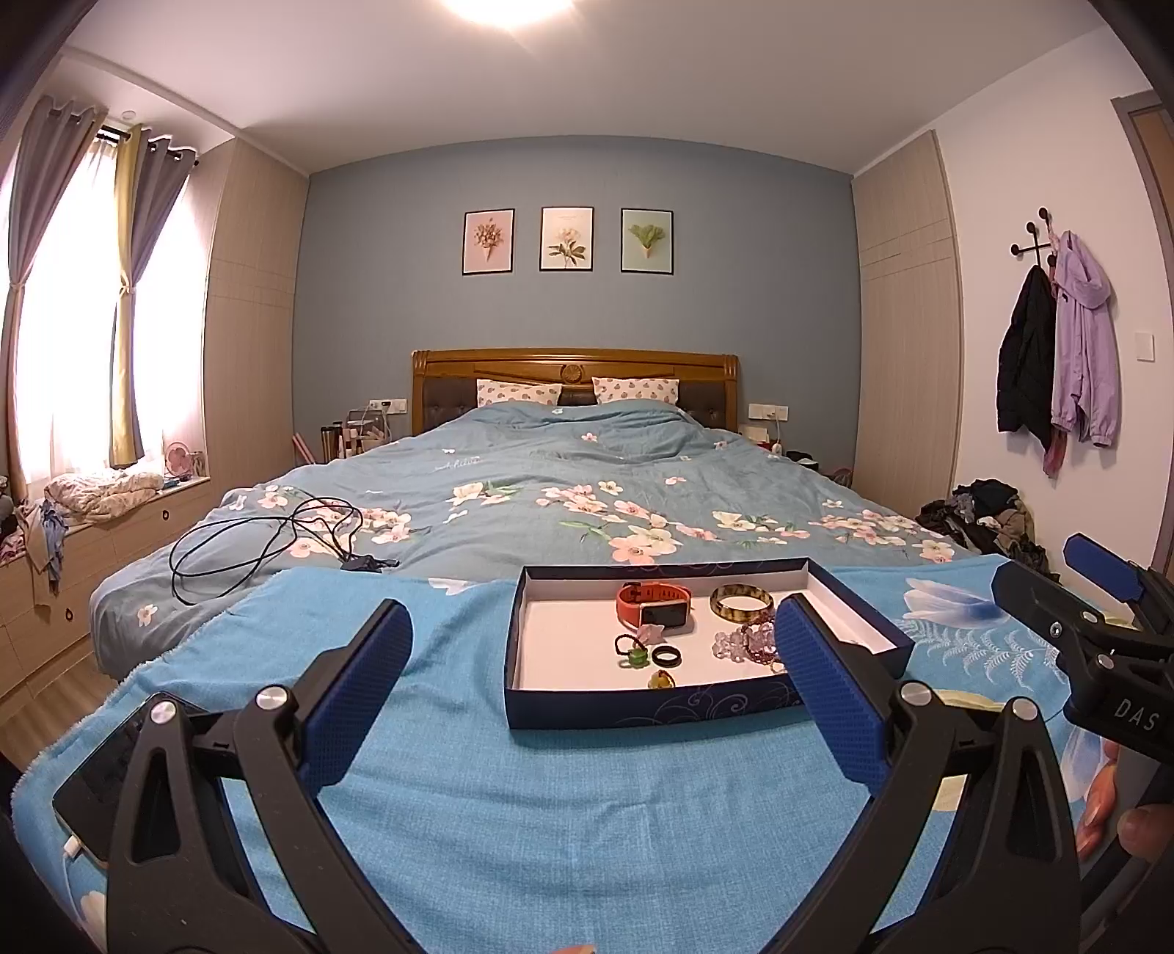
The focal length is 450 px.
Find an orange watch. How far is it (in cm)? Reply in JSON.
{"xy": [662, 604], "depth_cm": 35.7}
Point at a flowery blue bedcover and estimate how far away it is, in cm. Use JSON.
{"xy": [532, 501], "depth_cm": 83.6}
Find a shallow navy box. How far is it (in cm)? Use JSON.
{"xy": [569, 677], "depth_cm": 29.7}
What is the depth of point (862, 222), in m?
2.156
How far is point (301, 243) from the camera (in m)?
2.237
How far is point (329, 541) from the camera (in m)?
0.748
